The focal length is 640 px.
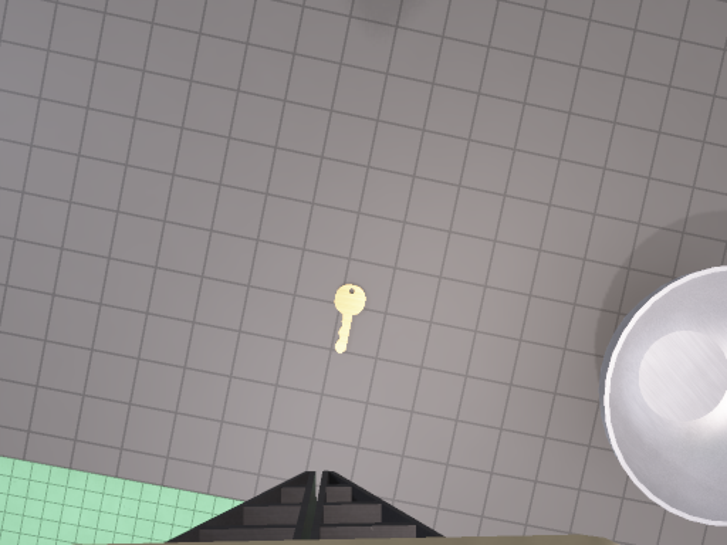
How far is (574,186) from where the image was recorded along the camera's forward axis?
45.6 cm

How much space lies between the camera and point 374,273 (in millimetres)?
455

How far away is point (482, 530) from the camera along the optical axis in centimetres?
46.7

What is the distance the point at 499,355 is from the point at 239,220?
208mm

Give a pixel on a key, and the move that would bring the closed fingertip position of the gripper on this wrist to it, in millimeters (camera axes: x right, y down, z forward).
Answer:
(348, 310), offset (1, -31, 287)

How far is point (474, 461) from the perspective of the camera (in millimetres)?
464

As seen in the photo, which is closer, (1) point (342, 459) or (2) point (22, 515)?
(1) point (342, 459)

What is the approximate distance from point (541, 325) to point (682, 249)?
0.376ft

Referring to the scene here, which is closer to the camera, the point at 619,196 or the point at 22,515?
the point at 619,196

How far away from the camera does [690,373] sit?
46.1 cm

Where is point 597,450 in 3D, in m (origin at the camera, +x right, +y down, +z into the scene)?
(0.169, 0.129, 0.466)

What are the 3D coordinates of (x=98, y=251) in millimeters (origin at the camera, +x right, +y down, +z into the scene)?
(-185, -14, 448)

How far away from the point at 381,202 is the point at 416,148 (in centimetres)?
4.5

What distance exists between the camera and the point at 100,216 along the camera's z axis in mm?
447

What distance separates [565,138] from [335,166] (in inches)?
6.44

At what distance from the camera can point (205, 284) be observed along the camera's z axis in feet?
1.48

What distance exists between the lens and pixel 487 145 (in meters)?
0.45

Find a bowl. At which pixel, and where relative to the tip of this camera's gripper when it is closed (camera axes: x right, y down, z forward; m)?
[672,395], offset (0.233, 0.031, 0.297)
